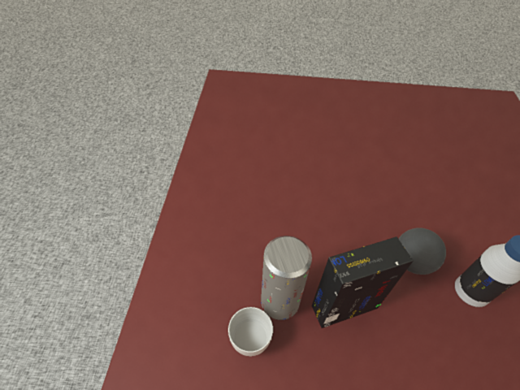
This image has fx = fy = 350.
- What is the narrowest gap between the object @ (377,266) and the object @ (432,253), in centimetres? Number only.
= 5.6
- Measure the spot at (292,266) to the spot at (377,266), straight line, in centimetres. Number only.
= 9.1
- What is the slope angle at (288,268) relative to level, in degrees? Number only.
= 1
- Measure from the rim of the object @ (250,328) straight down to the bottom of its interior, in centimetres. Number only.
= 3.3
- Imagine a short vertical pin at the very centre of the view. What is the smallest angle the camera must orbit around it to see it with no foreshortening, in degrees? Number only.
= 51
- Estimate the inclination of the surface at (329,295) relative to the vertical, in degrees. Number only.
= 0
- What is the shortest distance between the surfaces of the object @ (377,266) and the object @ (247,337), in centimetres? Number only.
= 6.7
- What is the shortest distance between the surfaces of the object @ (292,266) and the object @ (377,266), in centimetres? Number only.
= 1.7
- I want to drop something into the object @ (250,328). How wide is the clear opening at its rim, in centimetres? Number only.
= 5.2
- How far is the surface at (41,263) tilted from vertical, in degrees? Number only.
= 90
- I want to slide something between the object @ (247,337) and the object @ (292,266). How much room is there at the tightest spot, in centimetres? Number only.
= 1.1
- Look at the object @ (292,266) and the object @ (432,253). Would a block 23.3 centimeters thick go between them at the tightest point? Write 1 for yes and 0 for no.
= 0
